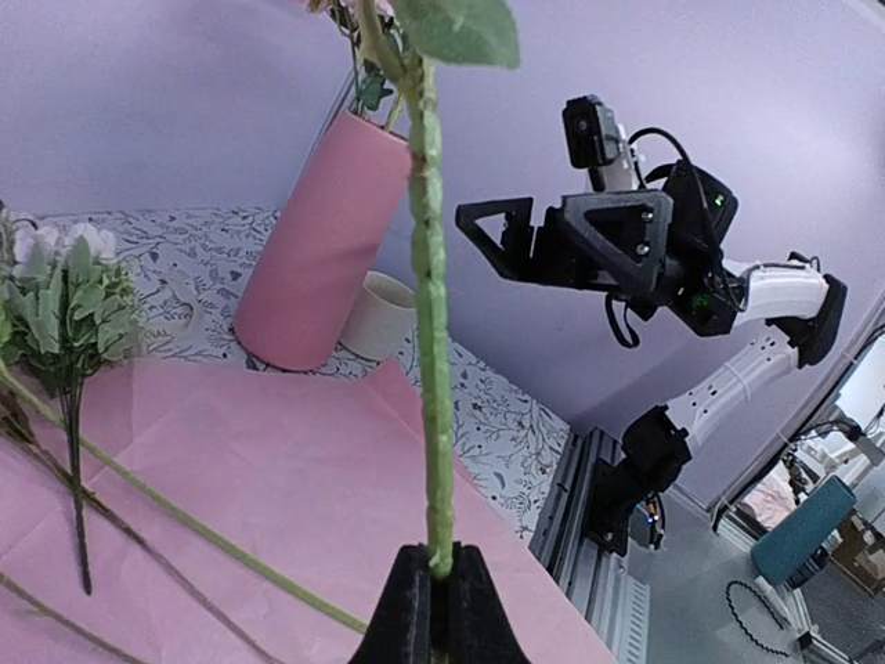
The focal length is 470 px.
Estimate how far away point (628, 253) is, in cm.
26.9
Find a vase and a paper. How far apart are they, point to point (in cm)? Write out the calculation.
Vase: at (318, 256), depth ~ 44.3 cm
Paper: at (302, 466), depth ~ 39.7 cm
Difference in the image plane ~ 19.3 cm
Depth difference = 44.3 - 39.7 = 4.6 cm
Straight-line distance = sqrt(difference in the image plane**2 + depth difference**2) = sqrt(19.3**2 + 4.6**2) = 19.8 cm
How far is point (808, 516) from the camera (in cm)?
58.3
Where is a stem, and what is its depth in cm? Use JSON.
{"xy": [35, 404], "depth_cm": 25.6}
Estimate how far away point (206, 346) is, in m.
0.461
